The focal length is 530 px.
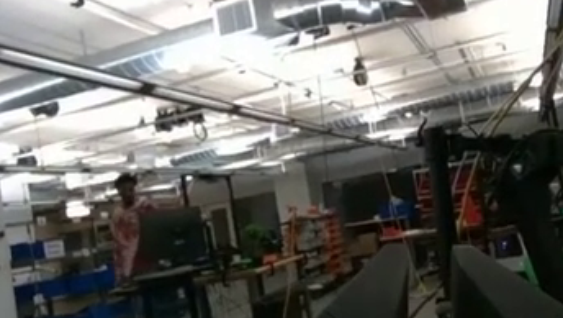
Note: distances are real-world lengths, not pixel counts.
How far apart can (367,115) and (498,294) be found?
5351 millimetres

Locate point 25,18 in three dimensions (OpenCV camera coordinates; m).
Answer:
(-1.665, -0.925, 3.892)

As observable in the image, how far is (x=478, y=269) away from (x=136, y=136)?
5.79m

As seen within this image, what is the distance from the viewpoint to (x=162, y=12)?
3.97 meters

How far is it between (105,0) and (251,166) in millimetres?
2217

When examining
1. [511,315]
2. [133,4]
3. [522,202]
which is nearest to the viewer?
[511,315]

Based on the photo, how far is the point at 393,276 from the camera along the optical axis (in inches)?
3.37

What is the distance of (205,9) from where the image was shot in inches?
157.12

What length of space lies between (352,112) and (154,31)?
2.08 metres

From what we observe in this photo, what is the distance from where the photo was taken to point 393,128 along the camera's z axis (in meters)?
5.31

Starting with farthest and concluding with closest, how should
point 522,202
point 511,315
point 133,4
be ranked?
point 133,4 > point 522,202 > point 511,315

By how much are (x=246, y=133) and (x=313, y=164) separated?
2.452 ft

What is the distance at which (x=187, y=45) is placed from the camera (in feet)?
12.90

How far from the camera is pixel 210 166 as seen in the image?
5.58 metres

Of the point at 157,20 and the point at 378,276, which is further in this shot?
the point at 157,20

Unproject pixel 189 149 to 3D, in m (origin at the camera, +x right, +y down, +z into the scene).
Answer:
(-0.902, -0.088, 5.620)

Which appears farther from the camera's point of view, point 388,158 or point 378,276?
point 388,158

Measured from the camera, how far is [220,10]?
12.205 ft

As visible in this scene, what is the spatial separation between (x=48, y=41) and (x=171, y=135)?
5.376ft

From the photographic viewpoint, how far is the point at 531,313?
0.223 ft

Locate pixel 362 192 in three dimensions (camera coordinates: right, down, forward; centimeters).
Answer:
(79.5, 32.7, 512.6)

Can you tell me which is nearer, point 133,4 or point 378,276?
point 378,276

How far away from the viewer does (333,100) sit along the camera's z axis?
5.33 meters
